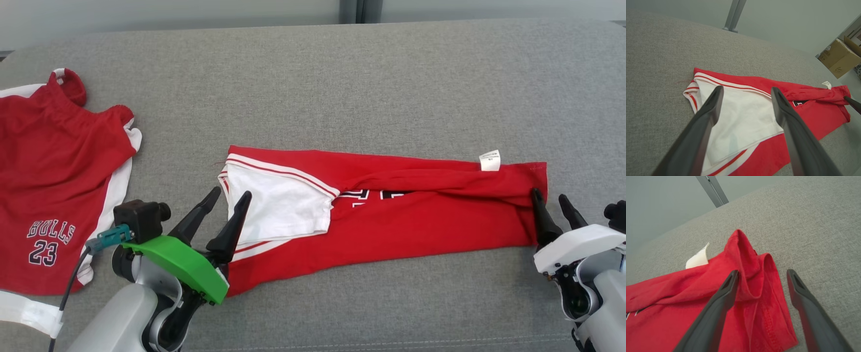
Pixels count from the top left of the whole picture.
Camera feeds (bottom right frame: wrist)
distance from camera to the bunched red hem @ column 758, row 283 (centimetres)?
12.6 cm.
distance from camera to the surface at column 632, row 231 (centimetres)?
67.5 cm.
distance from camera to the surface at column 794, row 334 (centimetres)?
9.7 cm.
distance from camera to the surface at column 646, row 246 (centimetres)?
38.2 cm.
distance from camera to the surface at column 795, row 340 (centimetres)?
9.4 cm.
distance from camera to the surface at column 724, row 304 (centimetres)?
7.8 cm.
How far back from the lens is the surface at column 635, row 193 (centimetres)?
54.7 cm.
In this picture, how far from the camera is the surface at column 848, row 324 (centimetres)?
8.5 cm.
